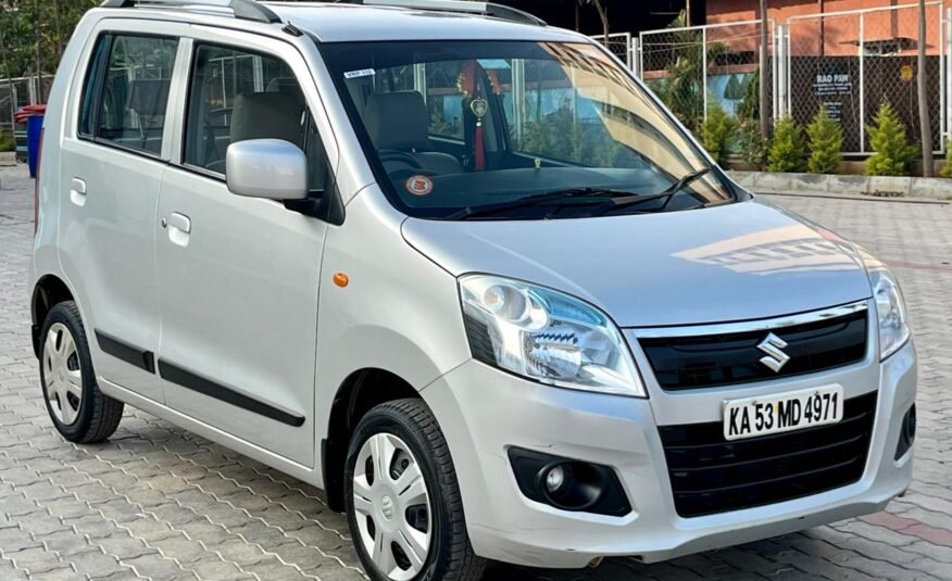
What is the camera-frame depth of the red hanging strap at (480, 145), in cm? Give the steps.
Edge pixels: (478, 120), (480, 170)
True span across the line of sight ≈ 17.0 cm
Span in pixels = √((480 - 478)² + (170 - 120)²) = 50 px
Focal length ≈ 1430 px
Depth = focal length · true span / span in pixels = 1430 · 17.0 / 50 = 486.2 cm
